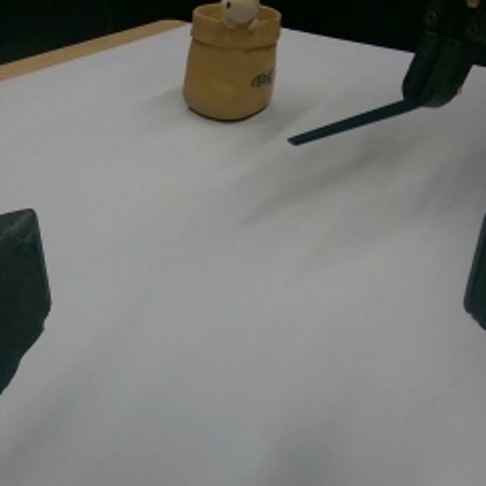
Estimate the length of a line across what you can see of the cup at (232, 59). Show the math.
Physical size ≈ 7.0 cm
Edge pixels: (189, 54), (273, 65)
Size in pixels = sqrt((273 - 189)^2 + (65 - 54)^2) = 85 px
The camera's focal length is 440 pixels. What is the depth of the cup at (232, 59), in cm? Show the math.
Distance = focal length * physical size / size in pixels = 440 * 7.0 / 85 = 36.2 cm
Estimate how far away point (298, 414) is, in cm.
17.0
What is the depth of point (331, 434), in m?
0.164
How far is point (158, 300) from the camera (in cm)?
21.3
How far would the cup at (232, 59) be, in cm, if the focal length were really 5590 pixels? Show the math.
Distance = focal length * physical size / size in pixels = 5590 * 7.0 / 85 = 460.4 cm
